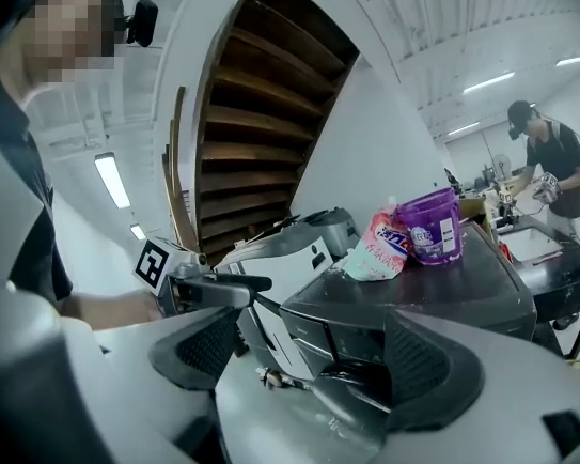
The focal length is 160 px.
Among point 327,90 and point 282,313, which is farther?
point 327,90

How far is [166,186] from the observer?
145.8 centimetres

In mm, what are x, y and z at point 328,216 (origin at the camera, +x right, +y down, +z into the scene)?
(328, -134, 1350)

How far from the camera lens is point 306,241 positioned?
835 millimetres

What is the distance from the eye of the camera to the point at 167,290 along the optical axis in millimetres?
178

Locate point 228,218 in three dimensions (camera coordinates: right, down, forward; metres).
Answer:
(-0.689, -0.148, 1.755)

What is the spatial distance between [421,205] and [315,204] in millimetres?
1637

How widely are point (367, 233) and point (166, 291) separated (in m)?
0.461

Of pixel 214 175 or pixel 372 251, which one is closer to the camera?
pixel 372 251

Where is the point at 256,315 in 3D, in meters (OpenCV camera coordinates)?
(-0.186, 0.451, 0.814)

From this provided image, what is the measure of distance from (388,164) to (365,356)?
5.072 ft

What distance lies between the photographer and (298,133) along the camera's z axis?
4.769 ft

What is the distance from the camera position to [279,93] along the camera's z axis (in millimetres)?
1046

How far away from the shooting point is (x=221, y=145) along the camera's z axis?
3.732 feet

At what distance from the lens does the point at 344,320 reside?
29.2 cm

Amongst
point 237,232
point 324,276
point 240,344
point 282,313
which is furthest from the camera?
point 237,232

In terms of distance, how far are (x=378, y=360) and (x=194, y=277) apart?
35.3cm

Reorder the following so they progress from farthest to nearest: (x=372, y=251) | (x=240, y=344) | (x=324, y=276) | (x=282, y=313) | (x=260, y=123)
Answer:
(x=240, y=344) → (x=260, y=123) → (x=324, y=276) → (x=282, y=313) → (x=372, y=251)

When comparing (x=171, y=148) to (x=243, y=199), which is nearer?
(x=171, y=148)

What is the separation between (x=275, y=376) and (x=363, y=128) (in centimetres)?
225.4

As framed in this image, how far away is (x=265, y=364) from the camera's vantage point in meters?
0.937

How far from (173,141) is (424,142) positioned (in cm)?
216.6

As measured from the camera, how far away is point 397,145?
1.168 meters
